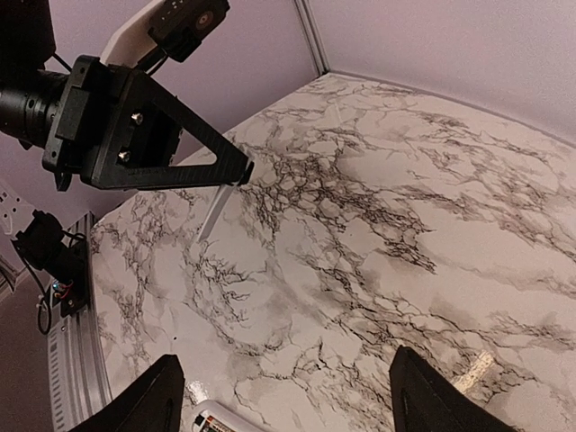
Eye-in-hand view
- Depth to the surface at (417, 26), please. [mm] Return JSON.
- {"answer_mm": 481}
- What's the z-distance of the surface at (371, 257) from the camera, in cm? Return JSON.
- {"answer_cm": 32.9}
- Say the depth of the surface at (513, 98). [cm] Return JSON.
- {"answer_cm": 39.8}
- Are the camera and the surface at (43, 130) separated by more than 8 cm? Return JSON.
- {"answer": true}
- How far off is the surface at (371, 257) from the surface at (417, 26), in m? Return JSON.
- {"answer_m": 0.464}
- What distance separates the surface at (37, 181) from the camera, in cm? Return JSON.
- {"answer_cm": 57.3}
